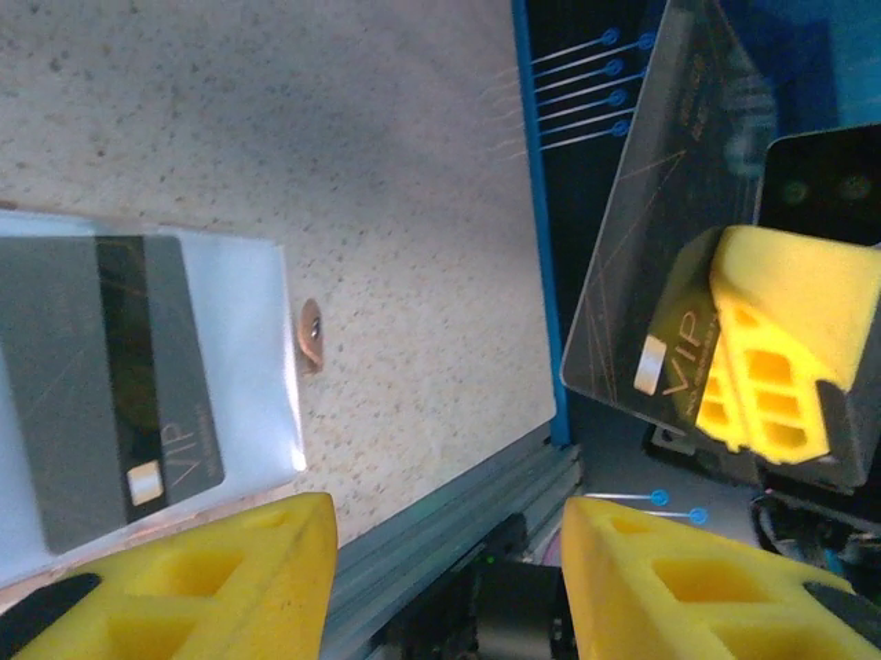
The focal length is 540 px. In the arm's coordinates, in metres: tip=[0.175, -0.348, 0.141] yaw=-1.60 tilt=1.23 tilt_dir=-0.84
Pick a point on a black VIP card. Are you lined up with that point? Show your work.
Black VIP card: pixel (99, 340)
Going straight down, the gripper lands at: (68, 498)
Error right in the image ~ 0.001 m
Error up in the image ~ 0.044 m
Image right, in the arm's axes = (cos(yaw), sin(yaw)) = (cos(-1.60), sin(-1.60)) = (-0.029, -1.000)
Image up, in the arm's axes = (-sin(yaw), cos(yaw)) = (1.000, -0.029)
Move = error right * image right + error up * image up = 0.001 * (-0.029, -1.000) + 0.044 * (1.000, -0.029) = (0.044, -0.002) m
Goal = tip + move = (0.175, -0.348) + (0.044, -0.002) = (0.219, -0.350) m
Length of the move = sqrt(0.044**2 + (-0.002)**2) = 0.044 m
Lined up (within 0.02 m)? 0.044 >= 0.02, so no
